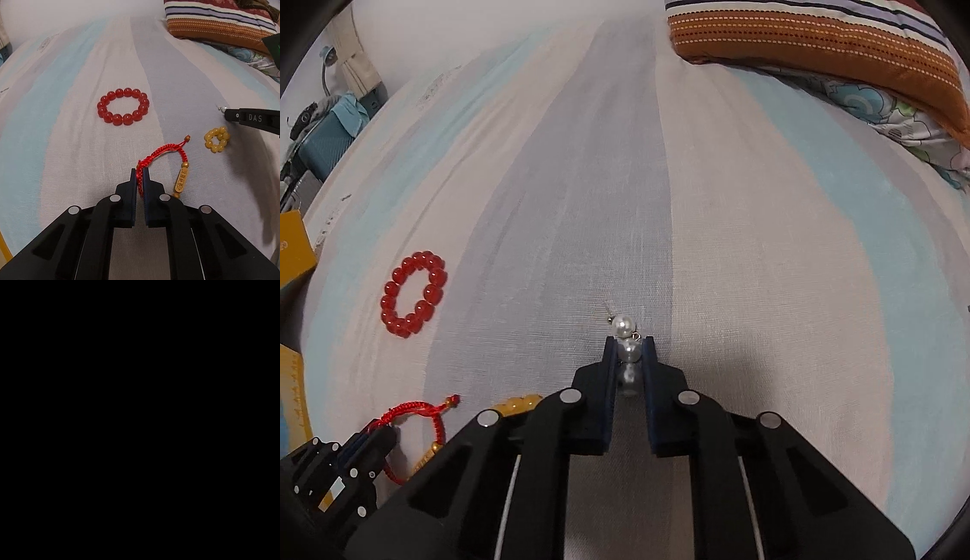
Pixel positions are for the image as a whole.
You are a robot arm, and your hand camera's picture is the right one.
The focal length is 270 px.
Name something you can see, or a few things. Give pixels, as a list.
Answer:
- pillow (820, 43)

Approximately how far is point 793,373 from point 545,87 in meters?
0.482

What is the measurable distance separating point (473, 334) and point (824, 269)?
224mm

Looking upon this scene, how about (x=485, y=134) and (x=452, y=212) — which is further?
(x=485, y=134)

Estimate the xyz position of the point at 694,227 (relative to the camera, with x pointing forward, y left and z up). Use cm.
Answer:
(16.3, -3.9, 3.3)

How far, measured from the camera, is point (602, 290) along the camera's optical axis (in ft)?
0.478

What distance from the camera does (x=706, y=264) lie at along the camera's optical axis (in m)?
0.149

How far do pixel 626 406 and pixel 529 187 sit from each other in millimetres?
179

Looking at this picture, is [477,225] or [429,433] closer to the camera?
[429,433]

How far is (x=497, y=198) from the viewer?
0.640ft

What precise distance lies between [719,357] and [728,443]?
0.226 ft

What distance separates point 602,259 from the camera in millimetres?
155

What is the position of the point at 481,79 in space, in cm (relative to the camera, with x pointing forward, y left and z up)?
(43.2, 37.5, 49.8)

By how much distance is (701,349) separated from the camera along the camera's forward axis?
126 millimetres

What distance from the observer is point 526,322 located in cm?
13.8

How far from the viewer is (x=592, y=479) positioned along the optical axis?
0.321 ft

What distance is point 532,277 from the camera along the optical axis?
15.3 cm

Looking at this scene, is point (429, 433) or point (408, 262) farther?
point (408, 262)
